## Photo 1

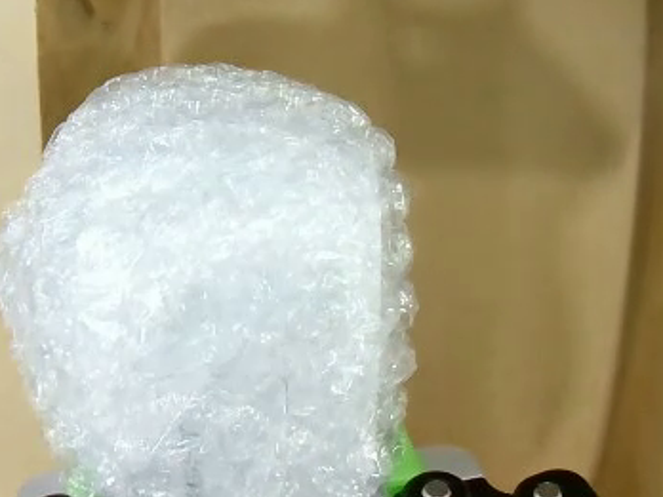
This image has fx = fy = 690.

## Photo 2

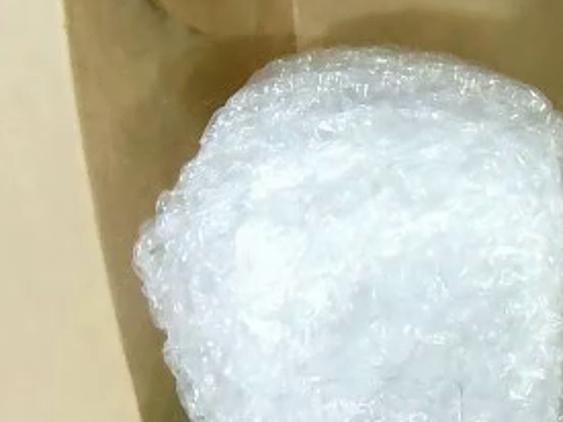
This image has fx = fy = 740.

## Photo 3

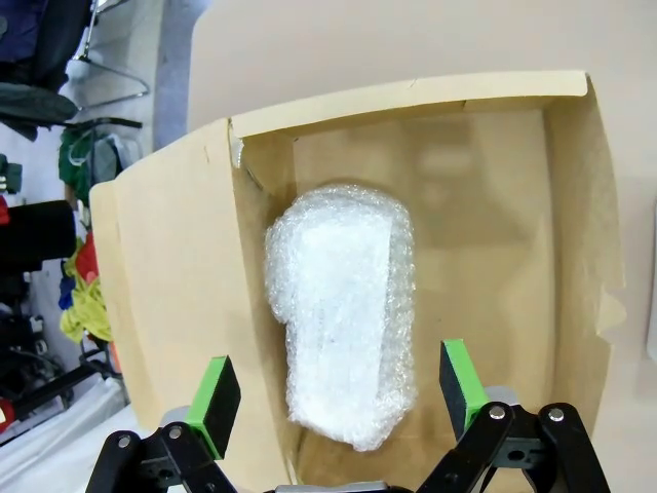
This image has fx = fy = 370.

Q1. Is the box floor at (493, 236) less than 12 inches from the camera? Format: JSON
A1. {"estimate": true}

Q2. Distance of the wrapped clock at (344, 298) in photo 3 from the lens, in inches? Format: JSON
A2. {"estimate_in": 7.1}

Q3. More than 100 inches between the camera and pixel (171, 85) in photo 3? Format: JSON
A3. {"estimate": false}

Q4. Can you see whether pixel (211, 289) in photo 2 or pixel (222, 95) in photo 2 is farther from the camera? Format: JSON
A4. {"estimate": "pixel (222, 95) in photo 2"}

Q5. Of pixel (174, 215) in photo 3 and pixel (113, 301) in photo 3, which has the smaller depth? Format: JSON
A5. {"estimate": "pixel (174, 215) in photo 3"}

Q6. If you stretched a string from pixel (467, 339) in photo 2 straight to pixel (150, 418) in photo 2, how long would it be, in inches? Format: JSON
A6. {"estimate_in": 2.7}

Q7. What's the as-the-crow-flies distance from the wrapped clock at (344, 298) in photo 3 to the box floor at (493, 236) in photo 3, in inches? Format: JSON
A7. {"estimate_in": 4.7}

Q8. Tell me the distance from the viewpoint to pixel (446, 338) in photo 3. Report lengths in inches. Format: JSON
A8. {"estimate_in": 9.9}

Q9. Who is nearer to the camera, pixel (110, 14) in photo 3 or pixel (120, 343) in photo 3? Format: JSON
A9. {"estimate": "pixel (120, 343) in photo 3"}

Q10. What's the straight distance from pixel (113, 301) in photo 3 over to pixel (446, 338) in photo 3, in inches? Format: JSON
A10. {"estimate_in": 10.8}

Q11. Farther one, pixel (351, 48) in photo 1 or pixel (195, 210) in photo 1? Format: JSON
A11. {"estimate": "pixel (351, 48) in photo 1"}

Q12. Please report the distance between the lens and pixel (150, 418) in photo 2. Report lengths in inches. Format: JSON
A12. {"estimate_in": 5.4}

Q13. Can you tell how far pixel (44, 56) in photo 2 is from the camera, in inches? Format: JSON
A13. {"estimate_in": 5.2}

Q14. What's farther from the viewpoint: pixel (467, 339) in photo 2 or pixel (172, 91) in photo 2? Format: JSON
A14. {"estimate": "pixel (172, 91) in photo 2"}

